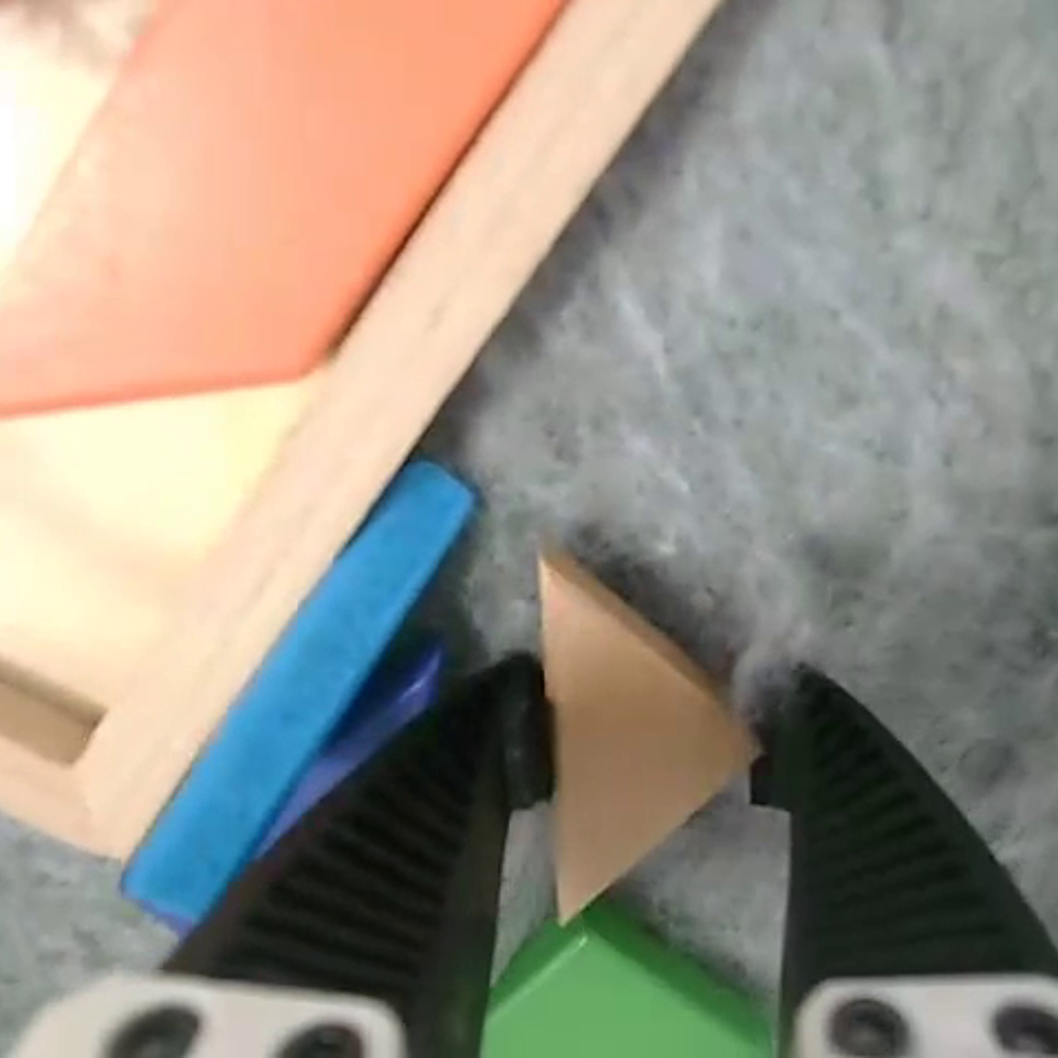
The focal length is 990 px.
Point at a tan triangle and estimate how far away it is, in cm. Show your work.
Position in the image: (616, 748)
Opposite edges: (555, 738), (749, 726)
Size in pixels = sqrt((749 - 555)**2 + (738 - 726)**2) = 194 px
Real size ~ 2.3 cm
Depth = focal length * real size / size in pixels = 990 * 2.3 / 194 = 11.7 cm
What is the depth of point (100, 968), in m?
0.132
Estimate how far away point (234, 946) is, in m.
0.080
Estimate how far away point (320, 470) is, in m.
0.101
